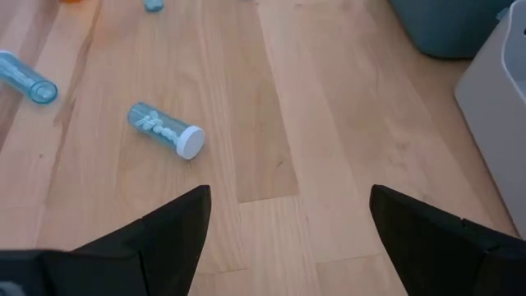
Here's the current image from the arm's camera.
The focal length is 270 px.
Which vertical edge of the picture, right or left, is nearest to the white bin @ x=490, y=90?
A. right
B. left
A.
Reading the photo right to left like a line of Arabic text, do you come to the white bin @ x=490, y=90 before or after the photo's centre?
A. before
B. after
A.
